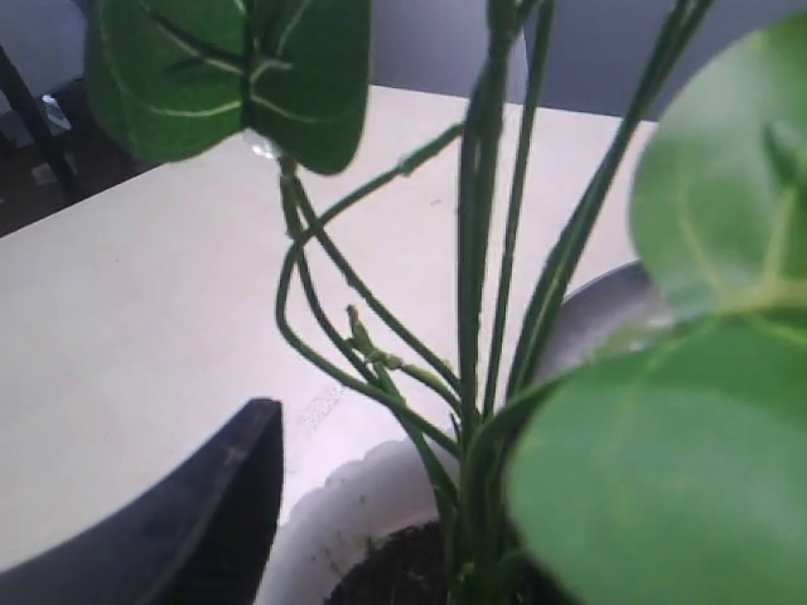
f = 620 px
side-to-side offset of the pot at 339,530 from fingertips
Answer: The lateral move that lines the hand up with the pot at 339,530 is 18 mm left.
if the hand moves 80 mm straight ahead, does it still fall short of the pot at 339,530
Answer: nope
The pot at 339,530: how far above or below the gripper axis, as the wrist camera sees it?
Answer: To bring the jaws onto the pot at 339,530 vertically in the wrist view, the gripper should travel 68 mm down.
